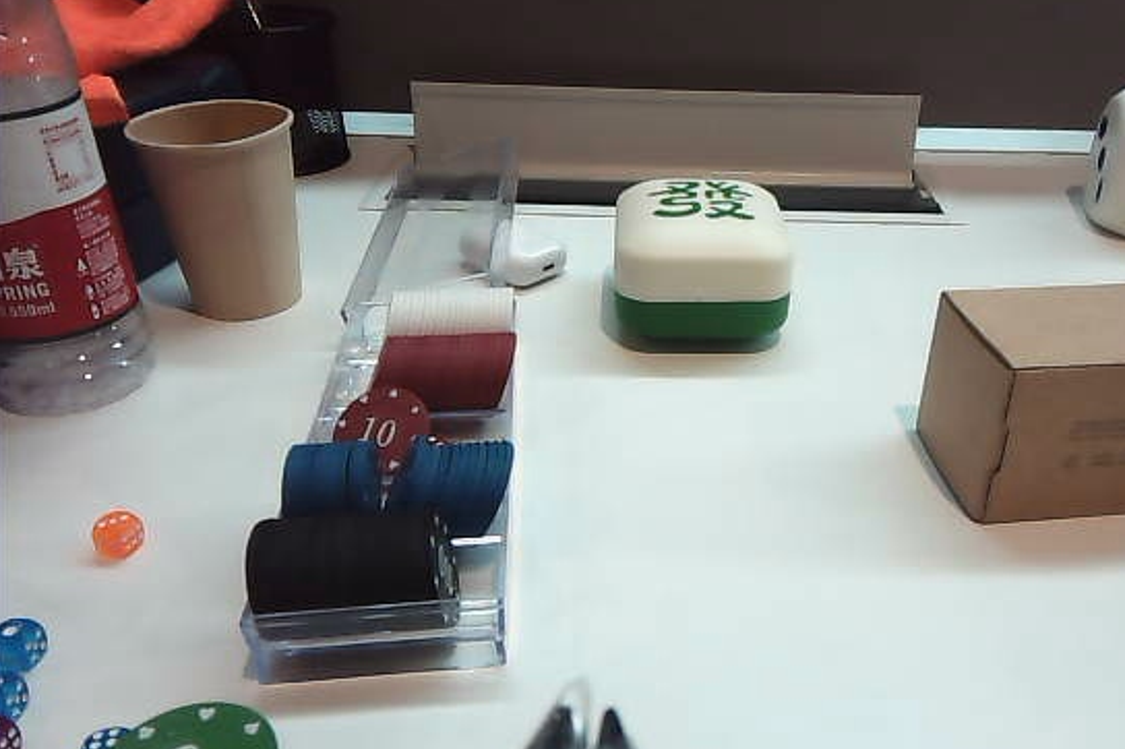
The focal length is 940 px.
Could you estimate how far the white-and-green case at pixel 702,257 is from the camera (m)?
Around 0.436 metres.

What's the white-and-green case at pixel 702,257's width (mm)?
84 millimetres, roughly.

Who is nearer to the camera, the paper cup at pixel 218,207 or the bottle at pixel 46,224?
The bottle is nearer.

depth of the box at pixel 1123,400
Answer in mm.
It's roughly 337 millimetres from the lens.

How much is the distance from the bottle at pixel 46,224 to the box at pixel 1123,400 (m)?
Looks like 0.411 metres.

